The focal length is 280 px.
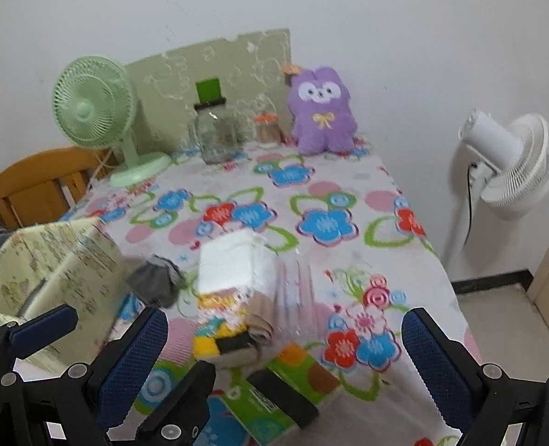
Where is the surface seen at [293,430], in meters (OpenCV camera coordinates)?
(0.011, 0.137, 0.151)

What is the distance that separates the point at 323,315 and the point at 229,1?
26.93 inches

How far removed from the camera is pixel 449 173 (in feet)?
2.360

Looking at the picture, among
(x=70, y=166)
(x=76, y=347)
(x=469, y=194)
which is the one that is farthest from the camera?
(x=70, y=166)

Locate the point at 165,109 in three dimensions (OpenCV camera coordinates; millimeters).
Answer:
(-293, -305, 680)

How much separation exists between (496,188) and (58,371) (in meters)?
0.839

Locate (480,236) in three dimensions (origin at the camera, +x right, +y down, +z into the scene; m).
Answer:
(0.746, 0.044, 0.836)

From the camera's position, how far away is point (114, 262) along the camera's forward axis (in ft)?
0.924

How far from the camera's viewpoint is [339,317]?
245 mm

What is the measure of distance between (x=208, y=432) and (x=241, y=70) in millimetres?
697

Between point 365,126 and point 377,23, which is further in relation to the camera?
point 365,126

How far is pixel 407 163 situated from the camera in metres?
0.717

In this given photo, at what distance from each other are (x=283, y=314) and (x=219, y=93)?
48.2cm

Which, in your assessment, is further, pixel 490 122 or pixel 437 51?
pixel 437 51

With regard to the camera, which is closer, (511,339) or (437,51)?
(437,51)

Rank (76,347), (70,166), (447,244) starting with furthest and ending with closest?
(447,244) → (70,166) → (76,347)

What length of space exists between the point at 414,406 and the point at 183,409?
0.558ft

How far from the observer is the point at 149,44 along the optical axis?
1.893 ft

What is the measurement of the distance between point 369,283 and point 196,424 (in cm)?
22.6

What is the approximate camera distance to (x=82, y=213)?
0.528 metres

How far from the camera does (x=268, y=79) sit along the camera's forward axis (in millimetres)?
629

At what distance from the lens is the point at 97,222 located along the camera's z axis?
0.261 metres

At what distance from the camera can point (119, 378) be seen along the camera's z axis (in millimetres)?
69
